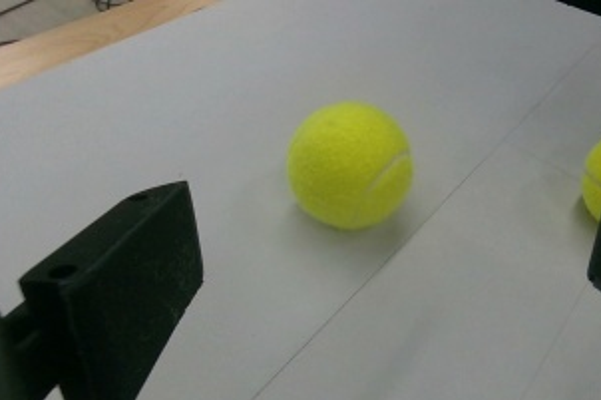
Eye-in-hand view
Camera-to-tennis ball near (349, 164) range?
7.9 inches, roughly.
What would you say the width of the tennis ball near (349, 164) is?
About 2.4 inches across.
